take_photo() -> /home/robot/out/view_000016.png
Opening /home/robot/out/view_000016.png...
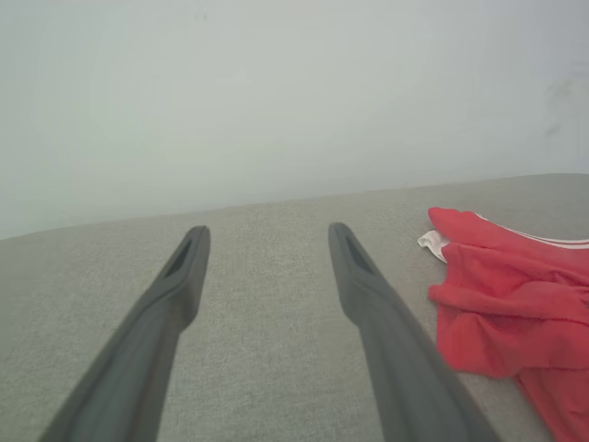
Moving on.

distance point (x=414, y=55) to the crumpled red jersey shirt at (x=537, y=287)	479mm
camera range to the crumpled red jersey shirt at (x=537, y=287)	205mm
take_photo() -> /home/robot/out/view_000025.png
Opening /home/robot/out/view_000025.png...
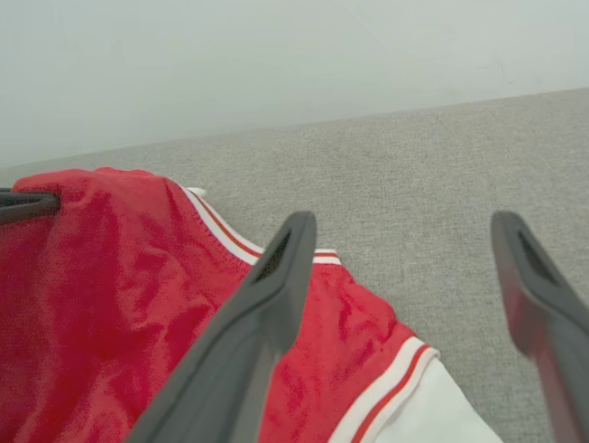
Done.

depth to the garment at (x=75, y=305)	255mm
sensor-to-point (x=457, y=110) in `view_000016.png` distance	608mm
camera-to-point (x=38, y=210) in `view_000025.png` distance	247mm
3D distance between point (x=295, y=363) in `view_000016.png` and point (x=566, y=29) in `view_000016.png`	785mm
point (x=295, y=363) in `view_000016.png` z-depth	237mm
